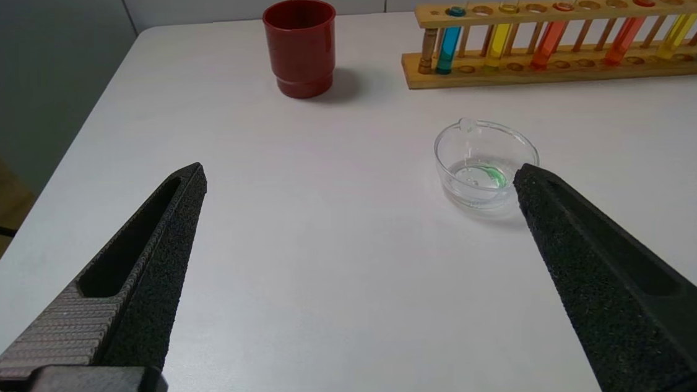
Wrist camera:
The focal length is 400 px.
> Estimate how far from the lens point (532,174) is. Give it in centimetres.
12.0
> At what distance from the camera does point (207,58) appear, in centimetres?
54.0
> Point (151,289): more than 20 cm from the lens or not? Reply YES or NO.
NO
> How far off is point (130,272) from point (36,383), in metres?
0.025
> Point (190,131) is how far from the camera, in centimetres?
43.9
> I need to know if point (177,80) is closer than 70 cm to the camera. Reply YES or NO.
YES
